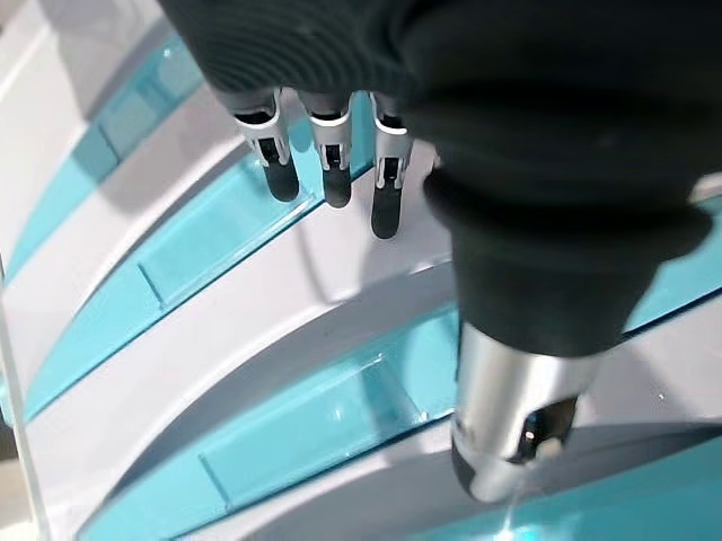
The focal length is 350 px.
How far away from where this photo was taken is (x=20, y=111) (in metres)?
0.28

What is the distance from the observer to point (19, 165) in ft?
0.90

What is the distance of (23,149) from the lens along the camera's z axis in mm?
274
